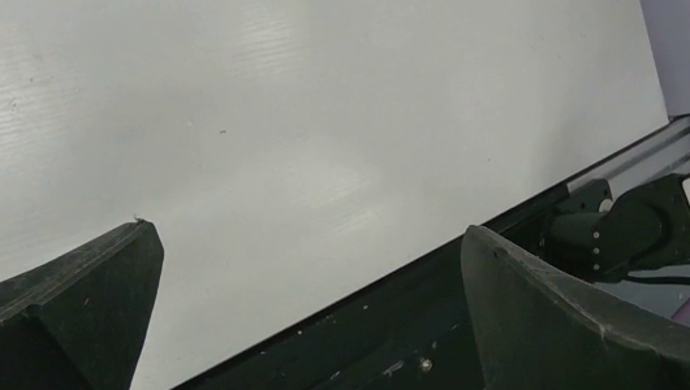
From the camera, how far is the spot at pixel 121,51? 344 millimetres
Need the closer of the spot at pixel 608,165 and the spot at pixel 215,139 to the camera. the spot at pixel 215,139
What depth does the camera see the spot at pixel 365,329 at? 437 millimetres
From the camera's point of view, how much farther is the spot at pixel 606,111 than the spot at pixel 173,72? 246 millimetres
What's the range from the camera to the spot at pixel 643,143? 646 millimetres
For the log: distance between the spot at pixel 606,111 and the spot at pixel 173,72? 462 millimetres
